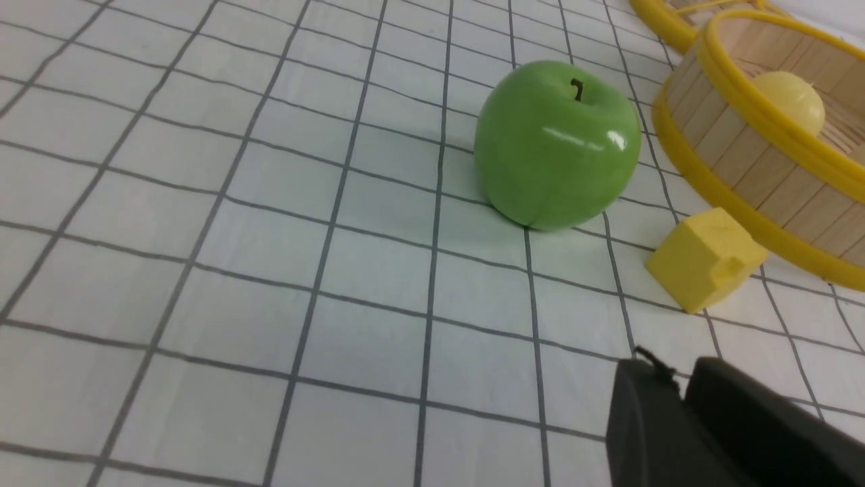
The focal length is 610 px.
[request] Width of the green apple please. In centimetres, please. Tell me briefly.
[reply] Roughly 7.6 centimetres.
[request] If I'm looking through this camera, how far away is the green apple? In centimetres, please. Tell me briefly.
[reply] Approximately 26.5 centimetres.
